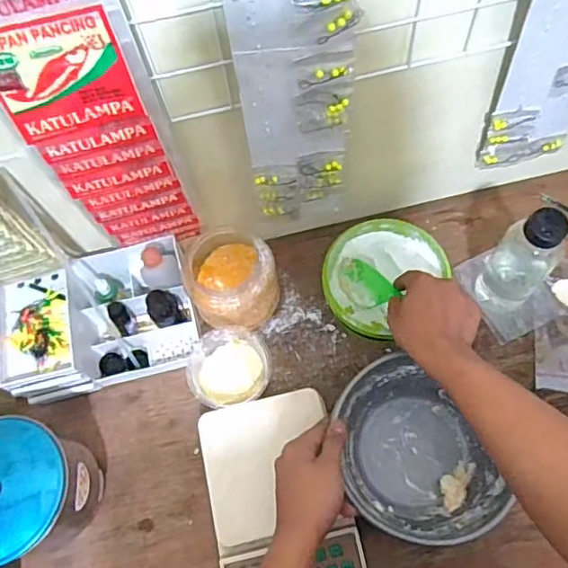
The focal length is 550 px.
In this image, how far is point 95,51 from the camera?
0.400 m

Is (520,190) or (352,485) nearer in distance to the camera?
(352,485)

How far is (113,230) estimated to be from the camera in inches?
24.83

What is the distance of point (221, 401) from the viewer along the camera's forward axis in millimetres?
674

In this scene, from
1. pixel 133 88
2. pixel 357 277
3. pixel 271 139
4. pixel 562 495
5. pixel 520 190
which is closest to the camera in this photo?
pixel 562 495

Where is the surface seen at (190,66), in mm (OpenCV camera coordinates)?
(-82, -189, 482)

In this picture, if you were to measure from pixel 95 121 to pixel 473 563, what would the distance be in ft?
1.943

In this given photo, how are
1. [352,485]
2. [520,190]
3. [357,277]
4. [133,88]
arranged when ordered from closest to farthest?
[133,88] < [352,485] < [357,277] < [520,190]

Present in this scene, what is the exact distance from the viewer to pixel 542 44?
51.7 cm

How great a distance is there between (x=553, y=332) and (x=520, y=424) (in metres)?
0.340

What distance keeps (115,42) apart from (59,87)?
57mm

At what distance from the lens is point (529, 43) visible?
1.685 ft

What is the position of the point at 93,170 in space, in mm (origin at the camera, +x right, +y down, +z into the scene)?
(-173, -104, 506)

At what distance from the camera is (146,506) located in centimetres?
66.4

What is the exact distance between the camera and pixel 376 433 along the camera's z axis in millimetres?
675

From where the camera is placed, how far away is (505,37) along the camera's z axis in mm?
537

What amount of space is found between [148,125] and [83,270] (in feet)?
0.917

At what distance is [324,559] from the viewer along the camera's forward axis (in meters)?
0.609

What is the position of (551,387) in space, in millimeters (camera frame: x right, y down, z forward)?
(335, 130, 695)

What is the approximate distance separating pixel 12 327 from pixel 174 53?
0.399 meters

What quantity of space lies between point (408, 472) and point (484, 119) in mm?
428

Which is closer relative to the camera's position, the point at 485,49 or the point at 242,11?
the point at 242,11

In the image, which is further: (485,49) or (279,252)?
(279,252)
